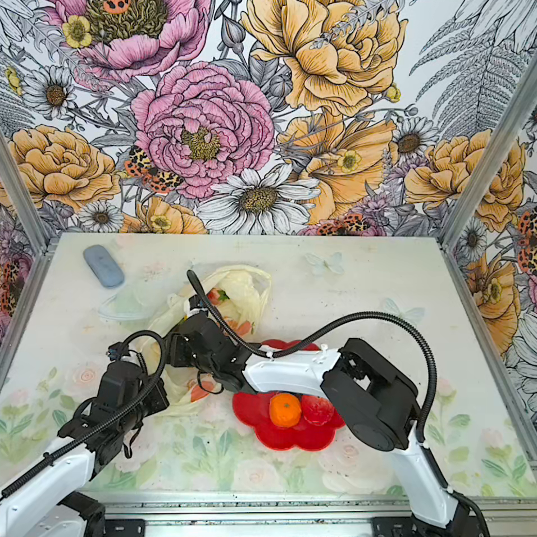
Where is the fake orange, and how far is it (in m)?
(285, 410), 0.866 m
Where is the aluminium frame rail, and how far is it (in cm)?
(180, 527), 78.9 cm
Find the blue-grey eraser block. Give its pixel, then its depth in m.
(98, 258), 1.156 m
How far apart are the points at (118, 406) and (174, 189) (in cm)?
65.3
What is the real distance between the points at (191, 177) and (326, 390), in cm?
72.9
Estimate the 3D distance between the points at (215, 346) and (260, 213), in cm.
56.2
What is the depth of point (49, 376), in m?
0.970
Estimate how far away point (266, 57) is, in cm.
89.4
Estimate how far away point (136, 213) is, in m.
1.207
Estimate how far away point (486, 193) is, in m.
1.109
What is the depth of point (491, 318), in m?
1.091
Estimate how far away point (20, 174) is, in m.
1.101
